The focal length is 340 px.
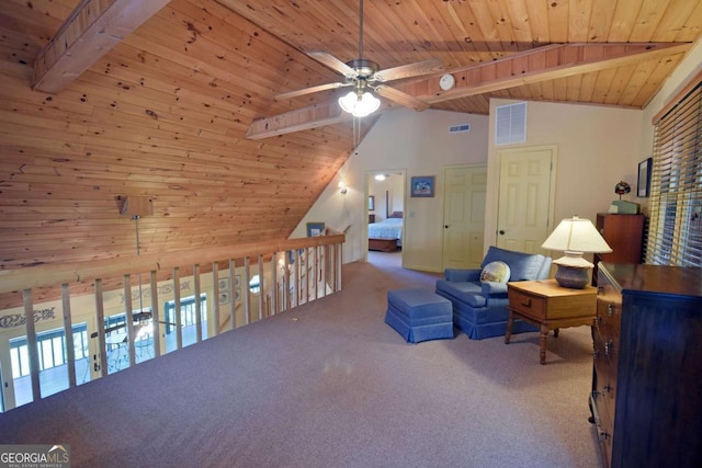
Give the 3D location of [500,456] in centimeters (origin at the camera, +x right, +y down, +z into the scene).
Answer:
(77, 114, 173)

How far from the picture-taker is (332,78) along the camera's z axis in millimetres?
4406

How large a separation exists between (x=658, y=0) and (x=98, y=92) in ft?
13.7

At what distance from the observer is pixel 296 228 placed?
310 inches

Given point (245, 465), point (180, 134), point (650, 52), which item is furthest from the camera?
point (180, 134)

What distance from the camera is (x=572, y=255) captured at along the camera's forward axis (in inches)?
115

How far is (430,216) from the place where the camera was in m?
6.47

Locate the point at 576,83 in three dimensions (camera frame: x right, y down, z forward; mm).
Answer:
(2371, -1581, 3559)

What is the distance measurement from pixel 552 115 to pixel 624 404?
404cm

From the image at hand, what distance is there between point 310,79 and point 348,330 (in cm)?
308

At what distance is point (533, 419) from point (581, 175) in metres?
3.39

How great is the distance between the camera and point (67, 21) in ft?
7.32

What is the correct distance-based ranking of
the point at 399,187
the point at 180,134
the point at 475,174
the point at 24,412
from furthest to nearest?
the point at 399,187, the point at 475,174, the point at 180,134, the point at 24,412

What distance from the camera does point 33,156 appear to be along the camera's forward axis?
10.4ft

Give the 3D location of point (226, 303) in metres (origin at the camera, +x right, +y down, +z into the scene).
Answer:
(-2.57, 1.43, 6.99)

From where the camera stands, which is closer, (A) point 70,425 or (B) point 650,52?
(A) point 70,425

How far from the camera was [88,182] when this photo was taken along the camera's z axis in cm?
375

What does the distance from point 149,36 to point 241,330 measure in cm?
272

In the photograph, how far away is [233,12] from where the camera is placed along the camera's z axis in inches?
116

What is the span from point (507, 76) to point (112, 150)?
409 centimetres

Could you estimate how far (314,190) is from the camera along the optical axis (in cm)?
712

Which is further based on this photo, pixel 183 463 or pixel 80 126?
pixel 80 126

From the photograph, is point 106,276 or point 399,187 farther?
point 399,187
